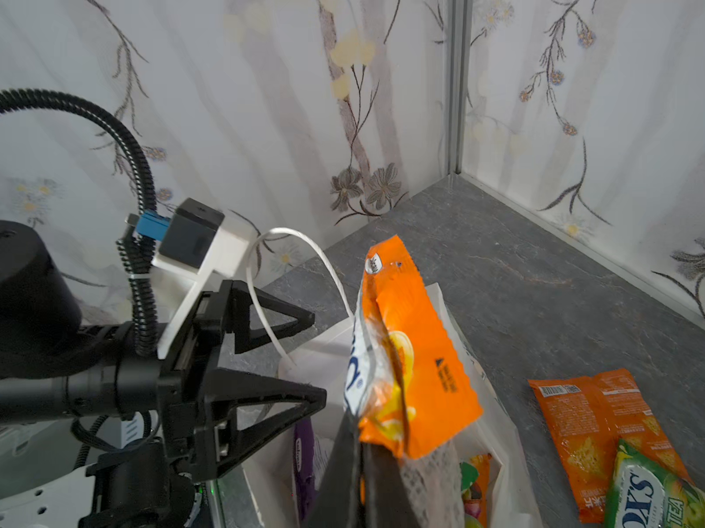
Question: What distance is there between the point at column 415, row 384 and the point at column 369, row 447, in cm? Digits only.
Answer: 1.9

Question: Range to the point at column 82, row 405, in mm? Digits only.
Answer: 201

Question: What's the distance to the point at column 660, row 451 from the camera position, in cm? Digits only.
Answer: 34.6

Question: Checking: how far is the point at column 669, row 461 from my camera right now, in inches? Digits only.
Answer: 13.4

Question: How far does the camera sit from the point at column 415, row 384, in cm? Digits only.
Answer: 8.2

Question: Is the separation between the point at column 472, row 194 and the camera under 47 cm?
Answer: no

